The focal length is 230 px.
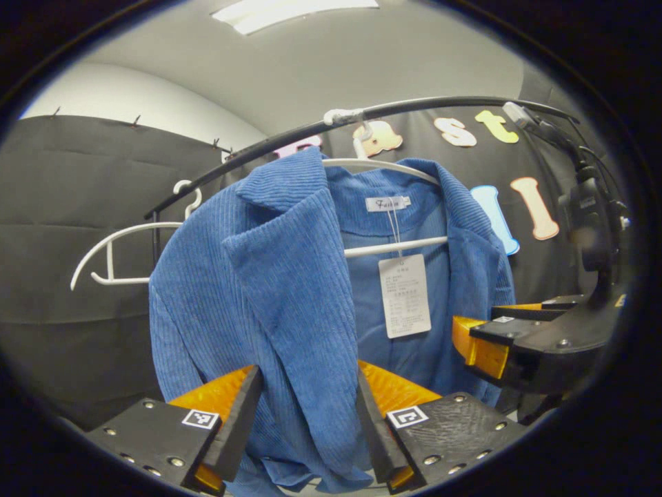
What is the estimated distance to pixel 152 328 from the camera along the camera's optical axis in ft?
0.385

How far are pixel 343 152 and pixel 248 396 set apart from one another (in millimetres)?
1193

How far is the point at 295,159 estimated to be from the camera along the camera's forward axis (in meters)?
0.170

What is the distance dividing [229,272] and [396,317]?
0.179 metres

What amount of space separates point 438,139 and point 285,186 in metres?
1.100

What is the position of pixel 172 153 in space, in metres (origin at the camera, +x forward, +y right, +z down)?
(0.947, -0.912, -0.660)

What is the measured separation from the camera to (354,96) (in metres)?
2.055

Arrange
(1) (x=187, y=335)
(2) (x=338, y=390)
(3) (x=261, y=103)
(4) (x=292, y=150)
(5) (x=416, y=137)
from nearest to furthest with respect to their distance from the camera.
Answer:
(2) (x=338, y=390), (1) (x=187, y=335), (5) (x=416, y=137), (4) (x=292, y=150), (3) (x=261, y=103)

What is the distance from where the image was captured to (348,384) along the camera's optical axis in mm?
109

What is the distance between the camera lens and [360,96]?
6.682 ft

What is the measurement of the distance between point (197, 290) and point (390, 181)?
0.248 meters

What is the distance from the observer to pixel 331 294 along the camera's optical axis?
0.429ft

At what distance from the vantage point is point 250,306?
138 millimetres

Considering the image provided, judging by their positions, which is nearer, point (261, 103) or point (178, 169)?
point (178, 169)

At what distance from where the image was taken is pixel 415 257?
0.234m

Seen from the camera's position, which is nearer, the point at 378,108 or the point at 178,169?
the point at 378,108

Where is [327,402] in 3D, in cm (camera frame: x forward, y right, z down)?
(10.4, 0.3, 10.6)

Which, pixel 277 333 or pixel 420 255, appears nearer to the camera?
pixel 277 333

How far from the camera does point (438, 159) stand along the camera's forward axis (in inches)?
34.16

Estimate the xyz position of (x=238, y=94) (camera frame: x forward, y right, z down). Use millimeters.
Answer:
(1767, -950, -2028)

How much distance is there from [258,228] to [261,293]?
47 millimetres

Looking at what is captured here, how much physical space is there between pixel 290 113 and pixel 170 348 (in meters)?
3.043

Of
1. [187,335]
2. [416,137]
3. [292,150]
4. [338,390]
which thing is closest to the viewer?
[338,390]
